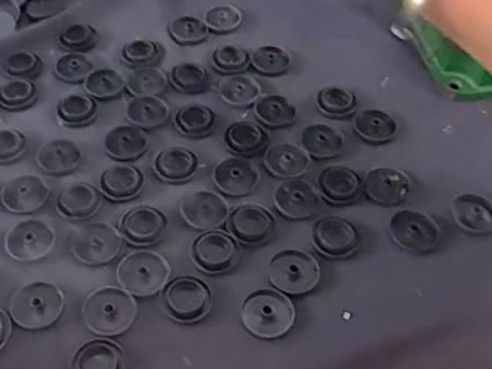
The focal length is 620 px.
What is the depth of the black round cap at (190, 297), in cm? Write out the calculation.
Opposite edges: (161, 295), (211, 295)
Actual span ≈ 3.2 cm
Span in the image = 211 - 161 = 50 px
Depth = focal length · actual span / span in the image = 620 · 3.2 / 50 = 39.7 cm
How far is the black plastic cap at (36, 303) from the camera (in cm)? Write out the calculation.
Opposite edges: (9, 305), (64, 305)
Actual span ≈ 3.5 cm
Span in the image = 64 - 9 = 55 px
Depth = focal length · actual span / span in the image = 620 · 3.5 / 55 = 39.5 cm
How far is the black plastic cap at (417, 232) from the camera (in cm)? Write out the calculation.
Opposite edges: (390, 232), (439, 232)
Actual span ≈ 3.5 cm
Span in the image = 439 - 390 = 49 px
Depth = focal length · actual span / span in the image = 620 · 3.5 / 49 = 44.3 cm
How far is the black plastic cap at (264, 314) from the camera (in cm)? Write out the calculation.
Opposite edges: (240, 314), (295, 314)
Actual span ≈ 3.5 cm
Span in the image = 295 - 240 = 55 px
Depth = focal length · actual span / span in the image = 620 · 3.5 / 55 = 39.5 cm
